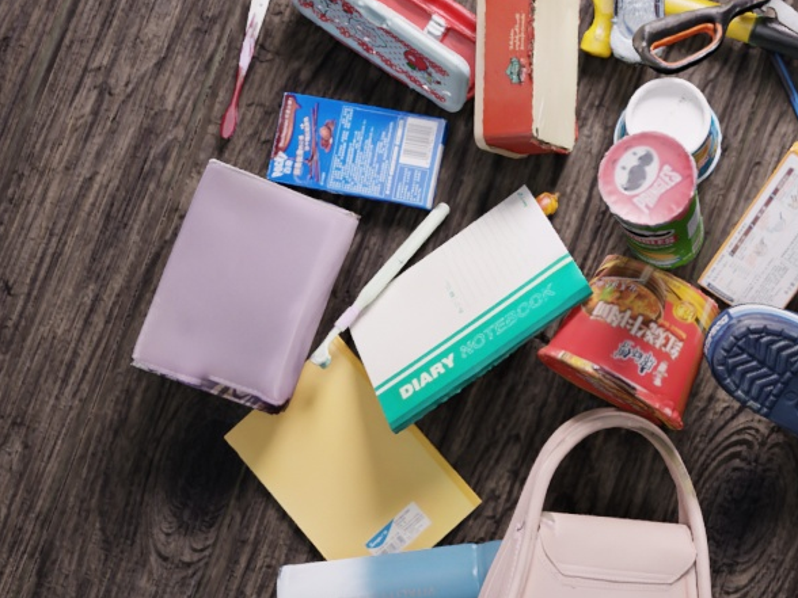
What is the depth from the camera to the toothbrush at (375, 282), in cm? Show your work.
Edges: (444, 203), (315, 364)
Real size parallel to the image plane ≈ 18.8 cm
Size in the image = √((444 - 315)² + (364 - 203)²) = 206 px
Focal length ≈ 1250 px
Depth = focal length × real size / size in the image = 1250 × 18.8 / 206 = 114.1 cm
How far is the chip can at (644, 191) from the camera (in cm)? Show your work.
Edges: (657, 131), (657, 267)
Real size parallel to the image plane ≈ 11.0 cm
Size in the image = 267 - 131 = 136 px
Depth = focal length × real size / size in the image = 1250 × 11.0 / 136 = 101.1 cm
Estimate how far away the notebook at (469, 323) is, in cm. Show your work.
Edges: (367, 375), (560, 237)
Real size parallel to the image plane ≈ 20.9 cm
Size in the image = √((560 - 367)² + (375 - 237)²) = 237 px
Depth = focal length × real size / size in the image = 1250 × 20.9 / 237 = 110.2 cm
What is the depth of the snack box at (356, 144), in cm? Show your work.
Edges: (274, 135), (439, 165)
Real size parallel to the image plane ≈ 15.6 cm
Size in the image = √((439 - 274)² + (165 - 135)²) = 168 px
Depth = focal length × real size / size in the image = 1250 × 15.6 / 168 = 116.1 cm
